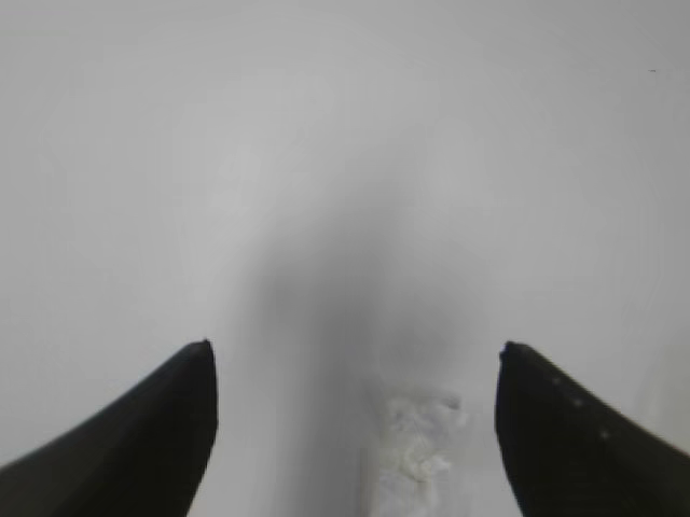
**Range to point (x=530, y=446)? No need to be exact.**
101 mm

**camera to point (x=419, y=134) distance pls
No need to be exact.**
315 mm

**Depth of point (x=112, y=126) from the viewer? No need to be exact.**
306 mm

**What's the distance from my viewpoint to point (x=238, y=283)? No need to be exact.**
314 mm

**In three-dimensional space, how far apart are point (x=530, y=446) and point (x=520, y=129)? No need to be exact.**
251 mm

